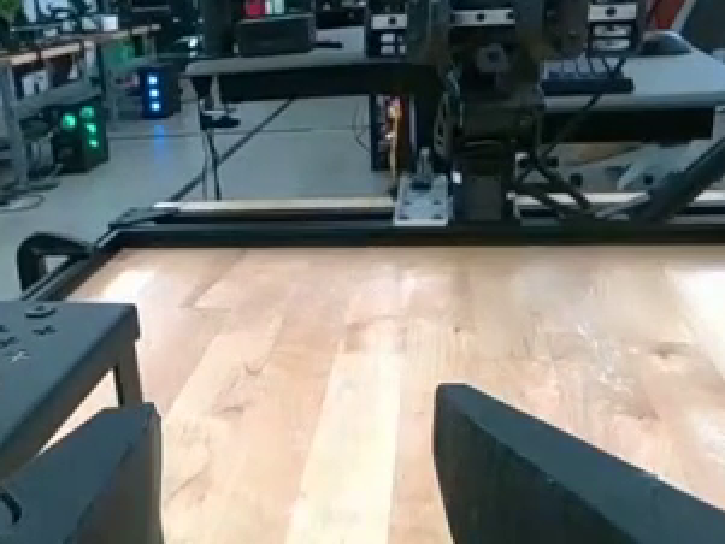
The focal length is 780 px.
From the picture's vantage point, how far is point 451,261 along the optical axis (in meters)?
0.712

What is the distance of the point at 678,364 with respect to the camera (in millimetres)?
522

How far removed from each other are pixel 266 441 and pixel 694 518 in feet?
1.262

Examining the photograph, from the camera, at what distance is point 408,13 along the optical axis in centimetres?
55.6

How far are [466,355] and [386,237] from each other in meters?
0.237

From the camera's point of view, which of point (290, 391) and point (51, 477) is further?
point (290, 391)

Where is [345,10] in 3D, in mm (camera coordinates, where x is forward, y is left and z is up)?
(1312, 32, 433)

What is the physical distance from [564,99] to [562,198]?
0.380m

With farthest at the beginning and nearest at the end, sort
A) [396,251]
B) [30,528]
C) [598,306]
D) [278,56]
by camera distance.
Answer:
1. [278,56]
2. [396,251]
3. [598,306]
4. [30,528]

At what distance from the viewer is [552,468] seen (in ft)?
0.267

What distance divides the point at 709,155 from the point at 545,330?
26.3cm

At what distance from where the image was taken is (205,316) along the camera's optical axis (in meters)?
0.611

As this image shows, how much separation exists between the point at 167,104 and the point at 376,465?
571.5 cm

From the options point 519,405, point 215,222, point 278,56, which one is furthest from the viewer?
point 278,56

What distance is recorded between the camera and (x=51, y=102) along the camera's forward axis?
15.384 ft

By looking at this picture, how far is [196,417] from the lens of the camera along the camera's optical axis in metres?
0.462

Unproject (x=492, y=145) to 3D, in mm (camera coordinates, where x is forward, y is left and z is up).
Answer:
(749, -115, 116)

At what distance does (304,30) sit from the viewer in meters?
1.173

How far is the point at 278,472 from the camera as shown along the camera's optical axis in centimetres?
41.1

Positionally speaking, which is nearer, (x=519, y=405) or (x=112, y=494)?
(x=112, y=494)

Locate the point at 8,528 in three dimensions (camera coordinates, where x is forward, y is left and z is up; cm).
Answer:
(6.2, 3.0, -2.2)

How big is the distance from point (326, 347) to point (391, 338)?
0.158 ft

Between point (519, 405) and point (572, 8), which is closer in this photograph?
point (519, 405)
